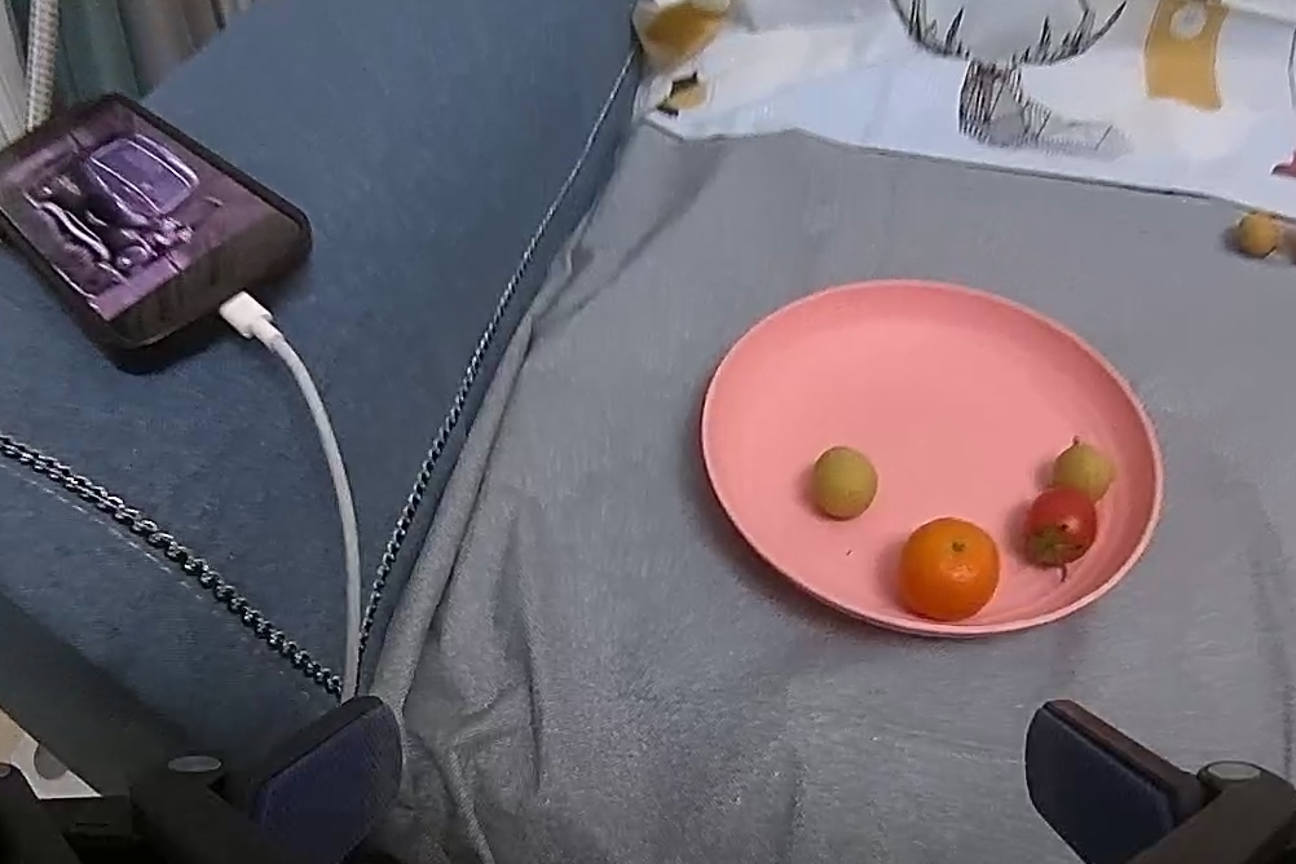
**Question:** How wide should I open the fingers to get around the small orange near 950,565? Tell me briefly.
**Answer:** 39 millimeters wide.

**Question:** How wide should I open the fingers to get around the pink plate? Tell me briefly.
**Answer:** 200 millimeters wide.

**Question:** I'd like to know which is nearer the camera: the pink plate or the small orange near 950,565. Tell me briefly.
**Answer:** Going with the small orange.

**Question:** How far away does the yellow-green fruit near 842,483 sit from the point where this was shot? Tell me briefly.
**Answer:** About 391 millimeters from the camera.

